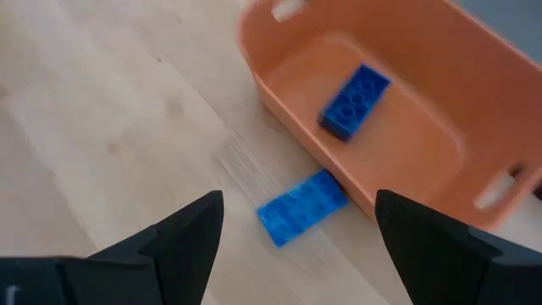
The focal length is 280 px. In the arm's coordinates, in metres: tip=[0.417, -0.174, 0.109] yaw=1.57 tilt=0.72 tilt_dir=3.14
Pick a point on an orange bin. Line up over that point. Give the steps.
Orange bin: pixel (449, 131)
Where the gripper would land: (286, 226)
Gap right in the image ≈ 0.145 m
Gap up in the image ≈ 0.082 m
Image right, in the arm's axes = (cos(yaw), sin(yaw)) = (cos(1.57), sin(1.57)) = (0.001, 1.000)
Image up, in the arm's axes = (-sin(yaw), cos(yaw)) = (-1.000, 0.001)
Move = gap right × image right + gap up × image up = 0.145 × (0.001, 1.000) + 0.082 × (-1.000, 0.001) = (-0.082, 0.145) m
Goal = tip + move = (0.417, -0.174) + (-0.082, 0.145) = (0.335, -0.029) m
Distance to move = √((-0.082)² + 0.145²) = 0.167 m
Lined up already (within 0.02 m)? 0.167 ≥ 0.02, so no
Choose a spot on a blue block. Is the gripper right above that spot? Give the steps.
Blue block: pixel (343, 114)
Where the gripper would land: (286, 226)
Gap right in the image ≈ 0.048 m
Gap up in the image ≈ 0.089 m
Image right, in the arm's axes = (cos(yaw), sin(yaw)) = (cos(1.57), sin(1.57)) = (0.001, 1.000)
Image up, in the arm's axes = (-sin(yaw), cos(yaw)) = (-1.000, 0.001)
Move = gap right × image right + gap up × image up = 0.048 × (0.001, 1.000) + 0.089 × (-1.000, 0.001) = (-0.089, 0.048) m
Goal = tip + move = (0.417, -0.174) + (-0.089, 0.048) = (0.328, -0.126) m
Distance to move = √((-0.089)² + 0.048²) = 0.101 m
Lined up (within 0.02 m)? 0.101 ≥ 0.02, so no
